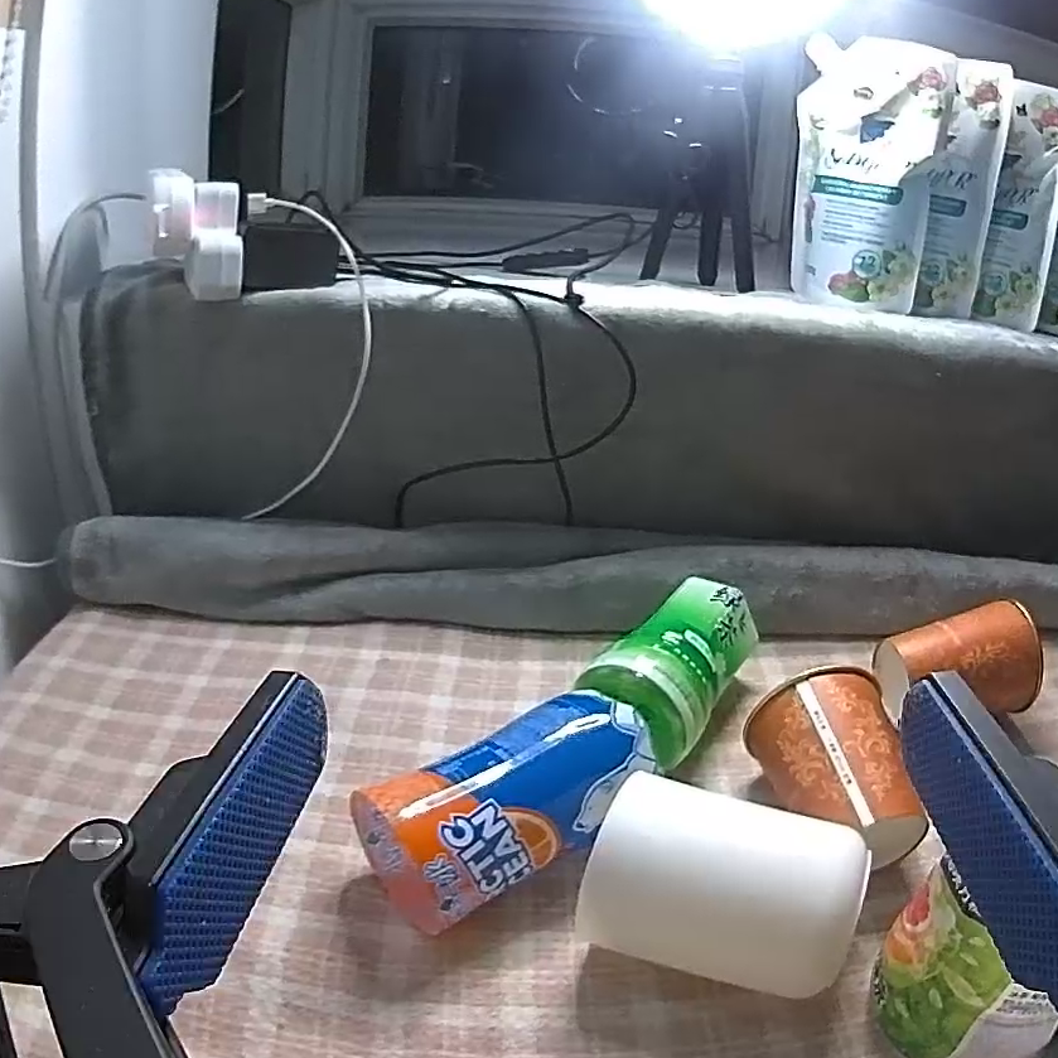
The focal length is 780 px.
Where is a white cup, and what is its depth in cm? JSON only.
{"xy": [715, 889], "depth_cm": 23.3}
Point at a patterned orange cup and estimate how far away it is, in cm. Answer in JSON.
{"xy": [835, 749], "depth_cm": 31.2}
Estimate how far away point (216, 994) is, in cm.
21.3
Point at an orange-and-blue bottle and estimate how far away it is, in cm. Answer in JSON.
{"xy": [477, 811], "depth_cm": 26.4}
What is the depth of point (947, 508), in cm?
51.7
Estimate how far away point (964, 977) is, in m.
0.19
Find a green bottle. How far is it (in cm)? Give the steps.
Location: (675, 671)
Edge pixels: (640, 624), (719, 699)
Size in the image = √((719 - 640)² + (699 - 624)²) = 109 px
Physical size ≈ 5.4 cm
Depth = focal length × physical size / size in the image = 780 × 5.4 / 109 = 38.6 cm
